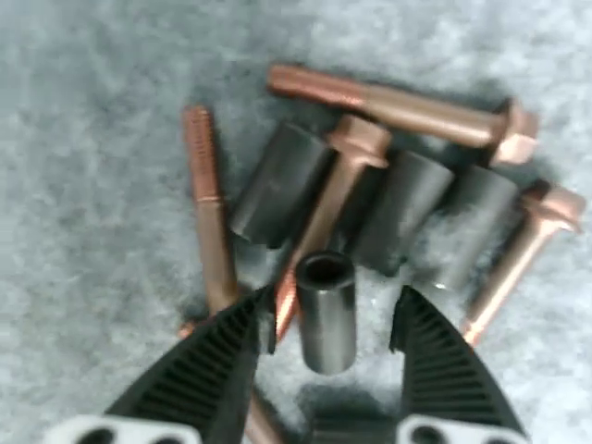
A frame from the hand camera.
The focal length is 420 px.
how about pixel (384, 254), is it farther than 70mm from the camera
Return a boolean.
true
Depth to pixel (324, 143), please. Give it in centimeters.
It's about 11.5cm away.
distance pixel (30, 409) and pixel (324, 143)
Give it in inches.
That's roughly 5.6in.
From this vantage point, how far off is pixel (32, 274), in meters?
Somewhere near 0.140m.
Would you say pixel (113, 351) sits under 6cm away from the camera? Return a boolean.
false
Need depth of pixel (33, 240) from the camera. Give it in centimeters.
Around 13.8cm.
